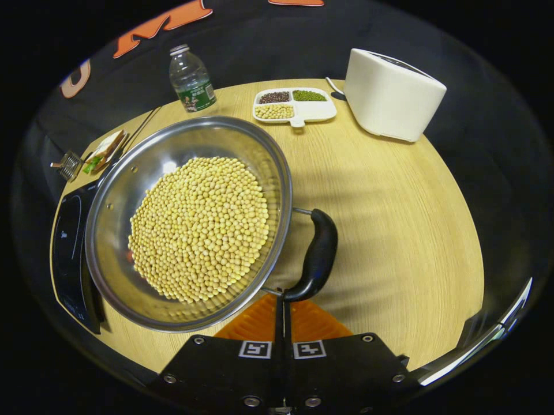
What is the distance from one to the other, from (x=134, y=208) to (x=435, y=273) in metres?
0.43

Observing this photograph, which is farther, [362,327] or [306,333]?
[362,327]

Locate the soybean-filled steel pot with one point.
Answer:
(113, 213)

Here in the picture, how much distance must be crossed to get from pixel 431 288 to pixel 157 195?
0.39 m

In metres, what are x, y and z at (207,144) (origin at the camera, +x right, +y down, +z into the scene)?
(-0.097, -0.104, 0.244)

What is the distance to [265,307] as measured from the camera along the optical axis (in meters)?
0.11

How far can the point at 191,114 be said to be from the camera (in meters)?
0.29

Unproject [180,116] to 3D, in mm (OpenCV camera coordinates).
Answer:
(-229, -258, 369)

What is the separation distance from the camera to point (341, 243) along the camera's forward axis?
197mm

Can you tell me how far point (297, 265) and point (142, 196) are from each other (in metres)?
0.25

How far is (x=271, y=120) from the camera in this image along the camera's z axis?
0.29 metres

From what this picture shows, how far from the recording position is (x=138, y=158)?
225 millimetres

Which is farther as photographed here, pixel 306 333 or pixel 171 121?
pixel 171 121

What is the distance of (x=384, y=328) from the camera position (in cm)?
14.0

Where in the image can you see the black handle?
(317, 255)

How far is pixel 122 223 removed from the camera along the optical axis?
0.21 meters

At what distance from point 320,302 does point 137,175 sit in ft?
1.04

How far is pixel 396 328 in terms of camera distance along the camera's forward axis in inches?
5.36

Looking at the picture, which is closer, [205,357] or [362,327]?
[205,357]
